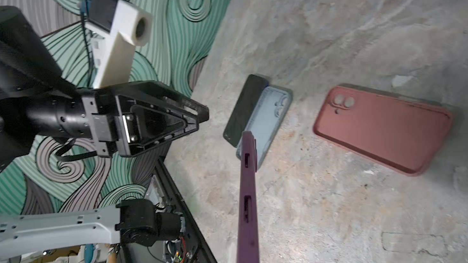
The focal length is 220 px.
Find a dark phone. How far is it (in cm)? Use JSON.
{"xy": [244, 111], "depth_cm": 46.2}
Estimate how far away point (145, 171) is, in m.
0.780
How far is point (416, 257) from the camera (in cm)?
22.0
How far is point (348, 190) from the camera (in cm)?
28.2
